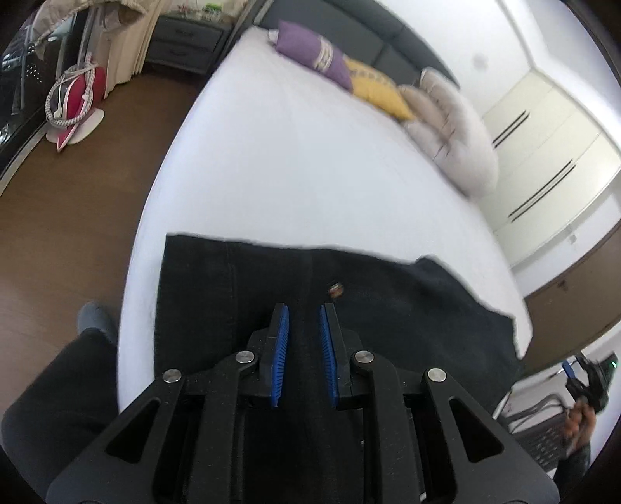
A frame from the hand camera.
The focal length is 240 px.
By my estimate, the smooth white bed at 303,163 is 33.7 centimeters from the camera.
The point at 132,237 lies at roughly 62.1 centimeters from the camera.
Seen from the camera, the point at 339,372 lies at a depth of 7.3 centimeters.
The point at 414,91 lies at a distance from the smooth white bed at 303,163 of about 143.5 centimeters.
Depth-wise, of the point at 427,413 and the point at 484,177, the nearer is the point at 427,413.
From where the picture was taken, the point at 414,91 is about 118.2 centimeters away.
